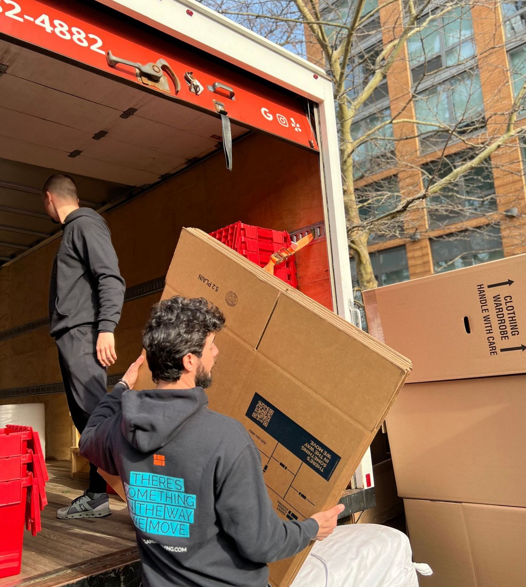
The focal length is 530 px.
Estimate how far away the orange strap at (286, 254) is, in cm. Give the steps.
Edge pixels: (266, 271), (310, 233)
Real size: about 32.2 cm
Apparent size = sqrt((310 - 266)^2 + (271 - 233)^2) = 58 px
Depth = focal length * real size / apparent size = 530 * 32.2 / 58 = 294.2 cm
